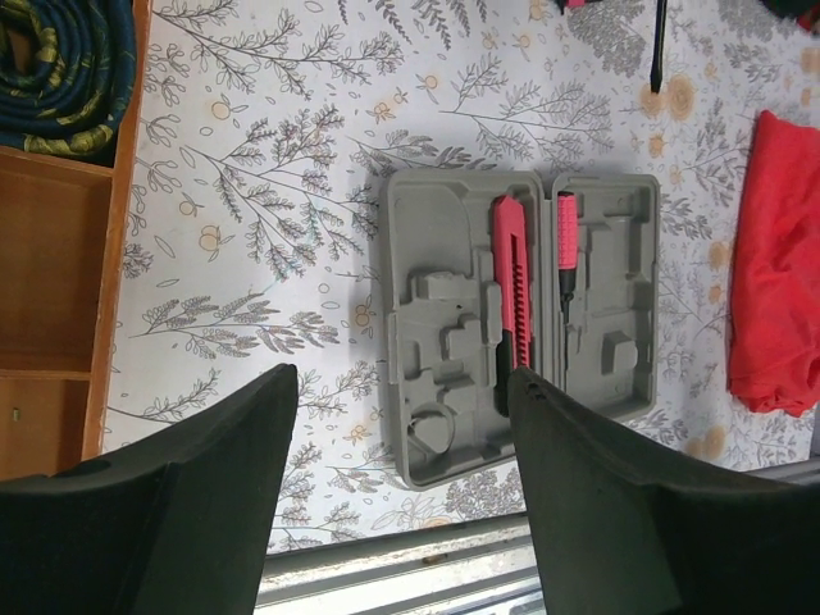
### With sorted(objs, key=lambda o: -o.x), would the pink-handled screwdriver seen at [568, 208] appear after or before a detection at the image's centre column?
1: after 2: before
2

### Suppose a robot must pull the pink-handled screwdriver seen at [568, 208], not push it, so it lines up with the image centre. Which side of the pink-handled screwdriver seen at [568, 208] should the gripper hold, left or right?
1: right 2: left
2

